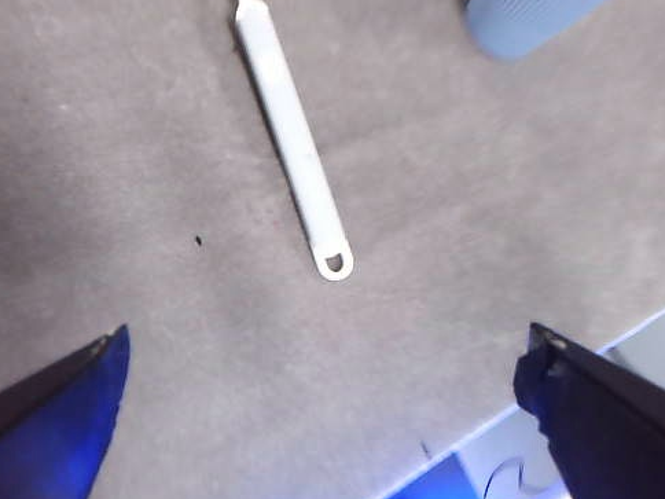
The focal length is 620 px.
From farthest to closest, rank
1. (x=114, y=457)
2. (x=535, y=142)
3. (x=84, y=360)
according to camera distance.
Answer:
(x=535, y=142) → (x=114, y=457) → (x=84, y=360)

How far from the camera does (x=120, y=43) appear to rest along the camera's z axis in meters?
0.33

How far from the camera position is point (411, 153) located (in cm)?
37.8

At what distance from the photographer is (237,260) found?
0.32 m

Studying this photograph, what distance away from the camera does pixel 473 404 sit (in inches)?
13.52

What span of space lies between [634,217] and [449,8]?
0.625 ft

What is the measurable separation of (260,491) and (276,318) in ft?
0.76

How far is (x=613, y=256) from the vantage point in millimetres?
410

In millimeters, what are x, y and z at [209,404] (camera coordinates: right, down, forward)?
(-57, 72, 294)

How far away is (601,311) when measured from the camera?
0.39m

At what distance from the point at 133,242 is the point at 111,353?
0.21 meters

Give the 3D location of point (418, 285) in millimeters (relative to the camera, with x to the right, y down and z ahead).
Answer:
(48, 20, 353)

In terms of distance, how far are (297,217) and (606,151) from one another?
9.39 inches

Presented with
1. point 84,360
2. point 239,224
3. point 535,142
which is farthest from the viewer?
point 535,142

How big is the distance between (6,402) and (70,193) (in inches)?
9.28

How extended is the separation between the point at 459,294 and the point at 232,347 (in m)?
0.14

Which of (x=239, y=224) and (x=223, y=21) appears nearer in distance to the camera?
(x=239, y=224)

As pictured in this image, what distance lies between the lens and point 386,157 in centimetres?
37.0

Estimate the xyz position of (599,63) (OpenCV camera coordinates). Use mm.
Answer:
(199, -139, 464)

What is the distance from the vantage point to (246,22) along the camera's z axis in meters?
0.34

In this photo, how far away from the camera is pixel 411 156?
0.38m

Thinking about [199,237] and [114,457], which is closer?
[114,457]
